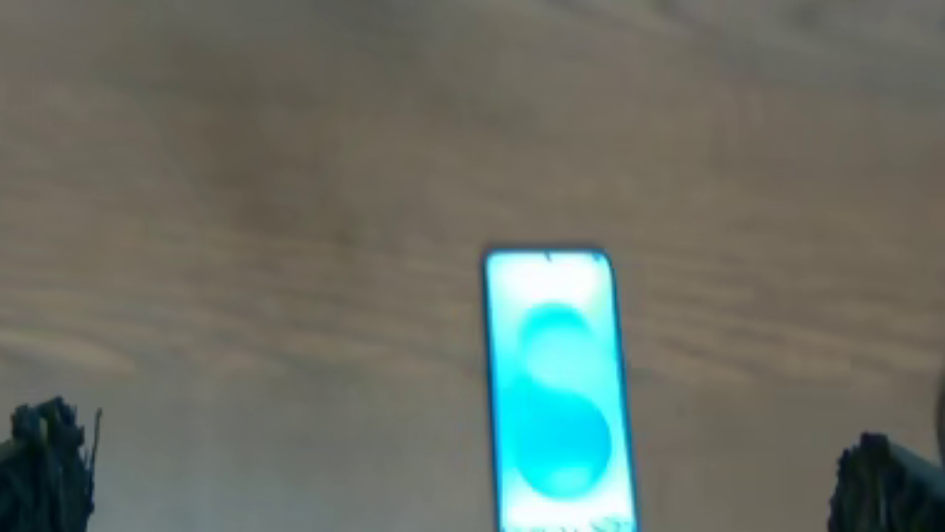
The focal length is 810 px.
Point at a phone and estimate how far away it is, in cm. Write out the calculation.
Location: (555, 349)
Opposite edges: (490, 409), (626, 400)
Apparent span = √((626 - 490)² + (409 - 400)²) = 136 px
Physical span ≈ 7.5 cm
Distance = focal length · physical span / apparent span = 810 · 7.5 / 136 = 44.7 cm
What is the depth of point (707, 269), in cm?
48.0
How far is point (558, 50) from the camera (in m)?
0.494
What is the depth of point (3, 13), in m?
0.412
